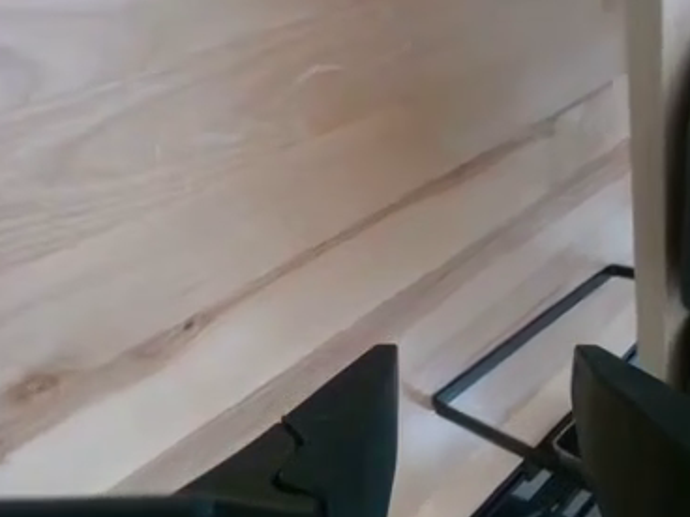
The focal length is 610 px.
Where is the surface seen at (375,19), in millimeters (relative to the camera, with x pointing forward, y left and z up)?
(278, -15, 108)

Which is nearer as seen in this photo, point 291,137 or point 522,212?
point 291,137

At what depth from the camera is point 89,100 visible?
218 millimetres

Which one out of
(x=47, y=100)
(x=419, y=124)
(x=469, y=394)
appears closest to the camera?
(x=47, y=100)

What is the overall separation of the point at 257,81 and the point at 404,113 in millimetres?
78

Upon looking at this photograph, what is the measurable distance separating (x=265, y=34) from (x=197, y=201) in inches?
2.80

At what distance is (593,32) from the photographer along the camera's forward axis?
1.226 feet

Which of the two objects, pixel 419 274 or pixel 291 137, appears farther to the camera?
pixel 419 274

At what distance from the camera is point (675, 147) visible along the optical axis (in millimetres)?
176

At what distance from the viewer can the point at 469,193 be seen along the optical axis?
334 mm

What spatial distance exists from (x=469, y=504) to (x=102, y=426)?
244 millimetres

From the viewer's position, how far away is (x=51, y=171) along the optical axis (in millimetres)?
216

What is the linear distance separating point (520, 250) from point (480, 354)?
0.07 metres

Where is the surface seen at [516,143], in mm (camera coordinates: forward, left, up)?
(350, -102, 68)

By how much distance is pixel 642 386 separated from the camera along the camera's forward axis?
0.267 feet

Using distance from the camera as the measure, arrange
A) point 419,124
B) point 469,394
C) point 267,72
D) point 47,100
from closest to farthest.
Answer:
point 47,100
point 267,72
point 419,124
point 469,394

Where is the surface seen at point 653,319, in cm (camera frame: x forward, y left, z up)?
(20.3, -11.0, -2.2)

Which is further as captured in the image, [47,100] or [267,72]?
[267,72]

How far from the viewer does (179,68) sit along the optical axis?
233 mm

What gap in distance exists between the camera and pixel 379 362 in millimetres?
97

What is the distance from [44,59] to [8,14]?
0.048 ft

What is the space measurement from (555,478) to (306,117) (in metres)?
0.31

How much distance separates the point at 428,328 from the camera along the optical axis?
33.4 cm
